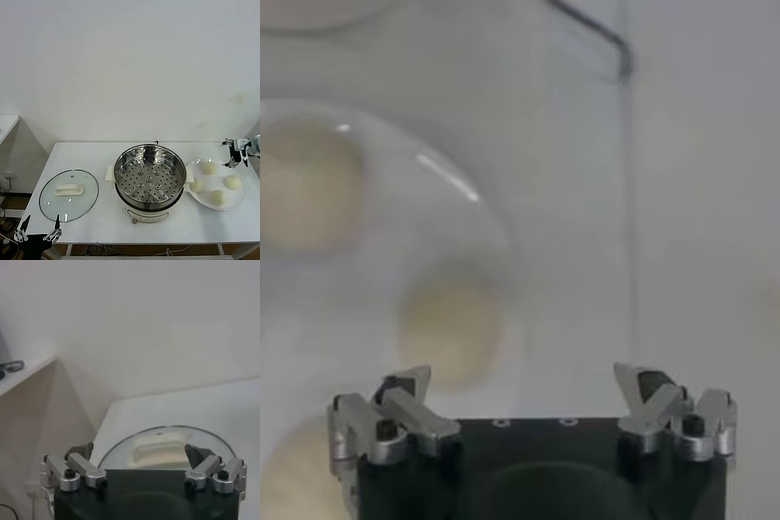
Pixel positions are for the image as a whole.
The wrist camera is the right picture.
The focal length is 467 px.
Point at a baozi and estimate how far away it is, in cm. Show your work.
Location: (301, 184)
Endpoints: (299, 118), (299, 250)
Size in pixels = 250 - 118 = 132 px
Actual size ~ 9.8 cm
Depth = focal length * actual size / size in pixels = 467 * 9.8 / 132 = 34.7 cm
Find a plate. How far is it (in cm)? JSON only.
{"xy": [457, 212], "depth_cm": 41.6}
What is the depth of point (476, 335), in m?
0.410
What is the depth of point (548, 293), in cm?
47.0
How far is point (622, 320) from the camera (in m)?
0.499
